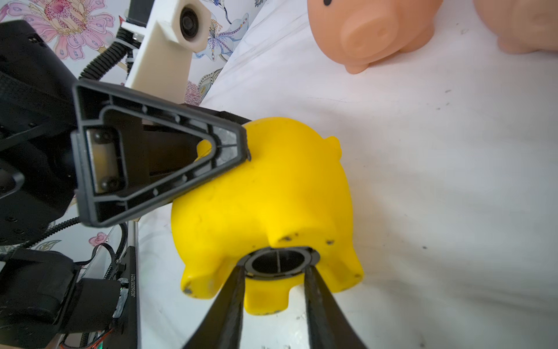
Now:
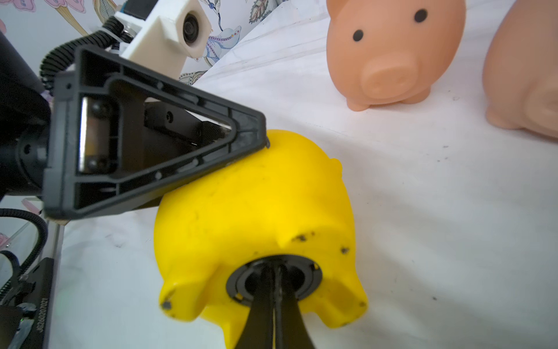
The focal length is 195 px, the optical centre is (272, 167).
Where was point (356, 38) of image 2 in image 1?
[326, 3]
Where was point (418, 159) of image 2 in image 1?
[416, 111]
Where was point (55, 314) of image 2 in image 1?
[142, 285]
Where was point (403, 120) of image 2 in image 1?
[403, 72]
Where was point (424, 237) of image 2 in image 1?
[418, 191]
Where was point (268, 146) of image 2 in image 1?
moved
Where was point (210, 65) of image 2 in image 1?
[225, 60]
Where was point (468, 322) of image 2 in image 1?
[456, 265]
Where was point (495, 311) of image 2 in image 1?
[486, 253]
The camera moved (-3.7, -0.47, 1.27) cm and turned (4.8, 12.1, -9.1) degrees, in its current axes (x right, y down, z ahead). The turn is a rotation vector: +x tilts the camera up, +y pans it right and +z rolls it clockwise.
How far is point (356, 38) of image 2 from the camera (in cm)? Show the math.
Match in image 1: (326, 3)
Lens distortion: small, but non-square pixels can throw off triangulation
Depth by eye ≈ 14.5 cm
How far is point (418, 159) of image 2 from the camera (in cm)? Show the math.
Match in image 1: (416, 111)
Lens distortion: small
With the camera's turn undone = (416, 111) rotated by (-4.8, -12.1, 9.1) degrees = (363, 151)
Parallax in x = 363 - 418 = -55 px
Pixels from centre = 363 - 272 = 91 px
Depth = (focal length · move right - pixels from centre · move ahead) / parallax = (195 · (-3.7) - 91 · 1.27) / (-55) = (-721.5 - 115.57) / (-55) = -837.07 / (-55) = 15.2 cm
